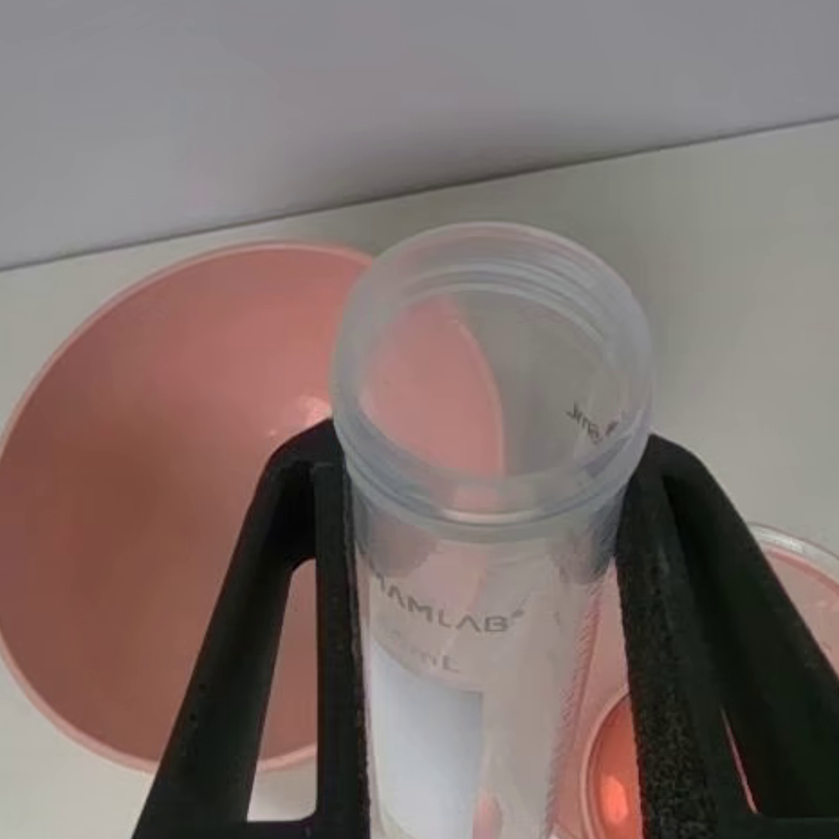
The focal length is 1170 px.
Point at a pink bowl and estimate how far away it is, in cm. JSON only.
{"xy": [179, 387], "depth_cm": 36.1}
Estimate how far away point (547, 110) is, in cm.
37.7
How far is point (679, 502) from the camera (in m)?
0.115
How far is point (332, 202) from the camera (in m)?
0.421
